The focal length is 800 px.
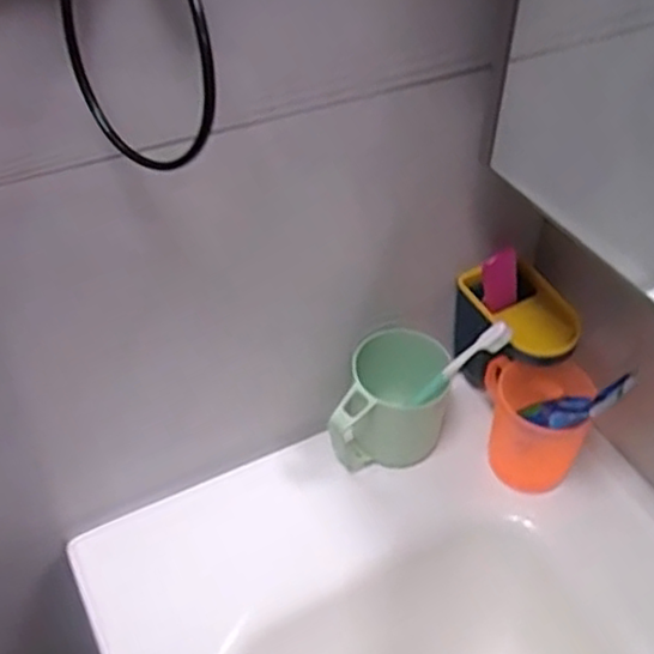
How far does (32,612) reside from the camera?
0.680 m

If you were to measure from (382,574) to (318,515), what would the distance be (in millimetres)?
74

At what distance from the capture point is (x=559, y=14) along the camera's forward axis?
0.575m

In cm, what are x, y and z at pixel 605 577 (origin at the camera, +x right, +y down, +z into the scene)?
(24.0, 21.6, 69.0)

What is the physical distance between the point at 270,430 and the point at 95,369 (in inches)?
7.44

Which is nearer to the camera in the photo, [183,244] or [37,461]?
[183,244]

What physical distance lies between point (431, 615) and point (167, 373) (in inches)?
11.99

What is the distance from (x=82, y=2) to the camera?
41.7 cm

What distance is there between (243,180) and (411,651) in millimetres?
421

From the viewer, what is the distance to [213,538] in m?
0.688

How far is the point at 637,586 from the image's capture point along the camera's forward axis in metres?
0.688

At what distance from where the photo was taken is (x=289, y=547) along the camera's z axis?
27.34 inches

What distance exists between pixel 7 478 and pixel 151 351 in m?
0.140

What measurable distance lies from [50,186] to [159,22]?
0.112 meters

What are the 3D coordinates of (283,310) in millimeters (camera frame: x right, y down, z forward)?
(-36, -14, 668)

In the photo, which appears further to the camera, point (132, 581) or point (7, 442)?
point (132, 581)

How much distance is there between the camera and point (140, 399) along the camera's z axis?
0.639m

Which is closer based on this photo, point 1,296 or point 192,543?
point 1,296

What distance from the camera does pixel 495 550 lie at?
69.2 centimetres

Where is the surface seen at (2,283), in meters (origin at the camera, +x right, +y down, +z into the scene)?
(-0.200, -0.028, 0.507)

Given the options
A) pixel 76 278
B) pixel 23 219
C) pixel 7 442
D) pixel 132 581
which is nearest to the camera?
pixel 23 219

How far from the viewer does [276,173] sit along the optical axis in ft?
1.830

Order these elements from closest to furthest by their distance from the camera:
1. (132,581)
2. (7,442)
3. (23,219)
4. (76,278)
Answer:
1. (23,219)
2. (76,278)
3. (7,442)
4. (132,581)
